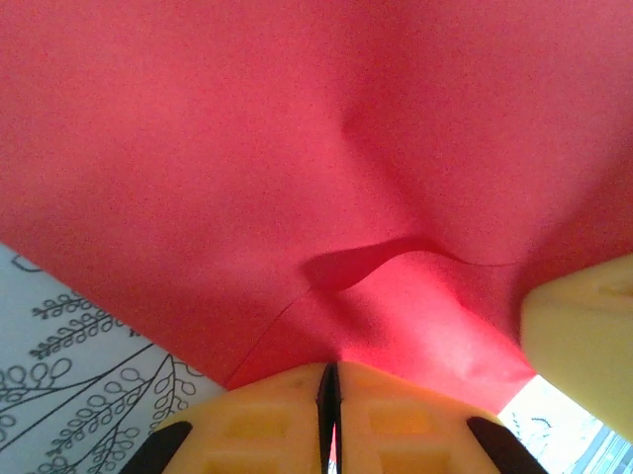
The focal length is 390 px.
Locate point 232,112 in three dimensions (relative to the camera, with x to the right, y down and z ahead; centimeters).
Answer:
(-1.4, -2.1, 6.3)

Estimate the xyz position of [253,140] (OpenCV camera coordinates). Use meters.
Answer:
(-0.011, -0.017, 0.066)

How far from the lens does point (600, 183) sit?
0.207ft

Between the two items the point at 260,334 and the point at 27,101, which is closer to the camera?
the point at 27,101

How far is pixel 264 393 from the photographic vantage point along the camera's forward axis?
0.073m

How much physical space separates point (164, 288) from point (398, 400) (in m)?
0.046

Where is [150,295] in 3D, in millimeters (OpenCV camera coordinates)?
(-28, 10, 65)

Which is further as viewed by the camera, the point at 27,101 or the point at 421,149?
the point at 421,149

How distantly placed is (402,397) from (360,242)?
3.2 centimetres

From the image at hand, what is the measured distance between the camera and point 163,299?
0.217 ft

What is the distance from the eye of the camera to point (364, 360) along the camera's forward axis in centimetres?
9.6

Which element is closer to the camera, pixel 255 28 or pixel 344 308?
pixel 255 28

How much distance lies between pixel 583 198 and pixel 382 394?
4.9 cm

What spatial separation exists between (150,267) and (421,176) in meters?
0.053

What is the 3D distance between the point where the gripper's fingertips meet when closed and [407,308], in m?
0.026

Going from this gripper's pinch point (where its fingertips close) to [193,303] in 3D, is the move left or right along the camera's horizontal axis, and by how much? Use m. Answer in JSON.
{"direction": "left", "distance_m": 0.025}

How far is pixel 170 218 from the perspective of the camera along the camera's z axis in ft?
0.206

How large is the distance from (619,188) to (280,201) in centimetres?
5.7

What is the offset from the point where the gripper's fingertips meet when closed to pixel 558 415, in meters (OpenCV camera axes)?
(0.116, 0.054, 0.095)

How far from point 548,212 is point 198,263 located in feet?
0.208

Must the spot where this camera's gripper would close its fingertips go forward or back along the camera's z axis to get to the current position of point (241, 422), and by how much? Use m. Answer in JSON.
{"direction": "back", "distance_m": 0.024}

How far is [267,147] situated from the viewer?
0.223ft

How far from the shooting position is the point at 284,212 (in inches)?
2.90

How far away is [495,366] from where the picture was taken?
0.117m

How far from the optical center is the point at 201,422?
0.063 meters
